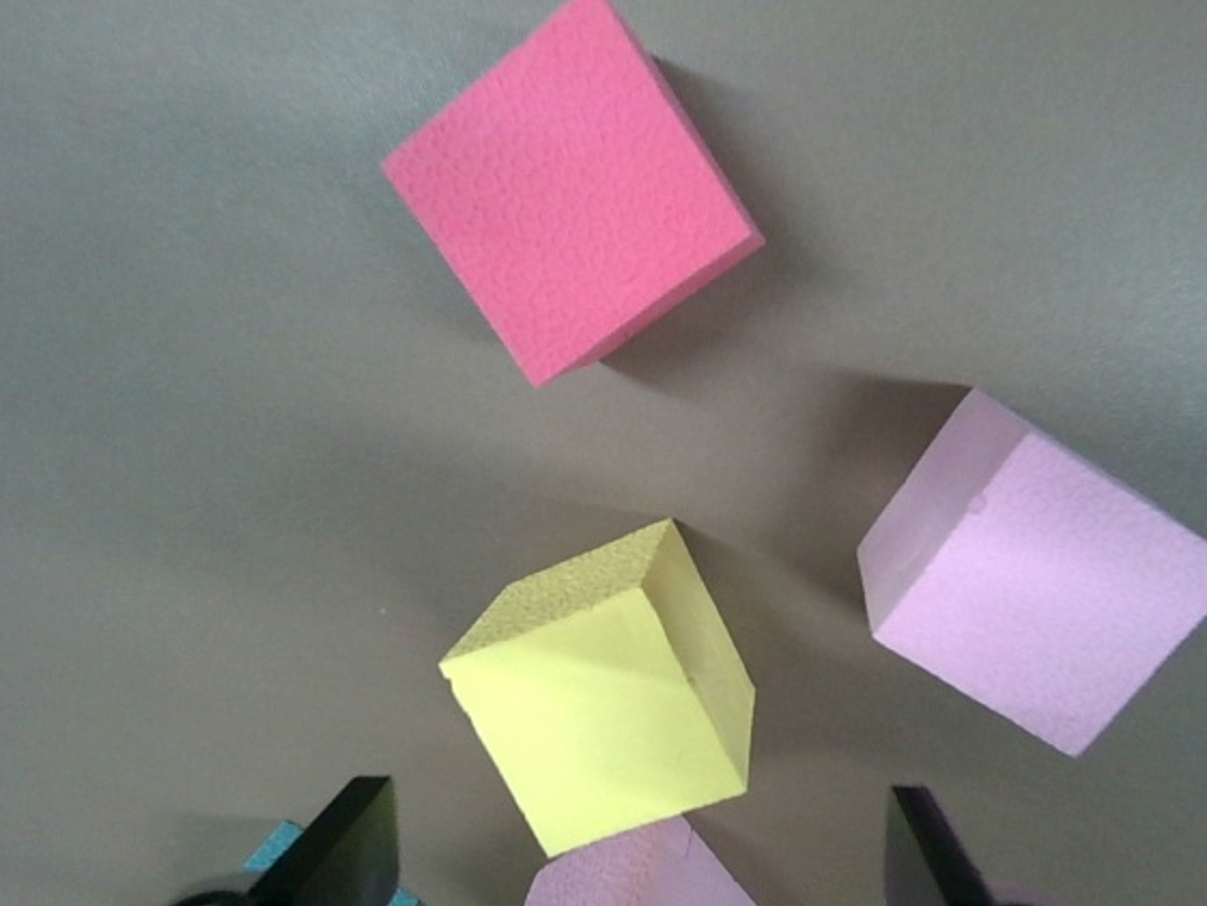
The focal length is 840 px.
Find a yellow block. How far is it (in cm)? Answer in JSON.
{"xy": [599, 681], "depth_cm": 21.2}
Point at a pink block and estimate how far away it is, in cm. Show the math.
Pixel: (1020, 573)
Edge pixels: (962, 690), (1108, 476)
Size in pixels = √((1108 − 962)² + (690 − 476)²) = 259 px
True size ≈ 5.9 cm
Depth = focal length × true size / size in pixels = 840 × 5.9 / 259 = 19.1 cm
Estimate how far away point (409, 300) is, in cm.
25.0
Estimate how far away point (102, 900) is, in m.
0.333
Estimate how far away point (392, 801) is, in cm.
15.2
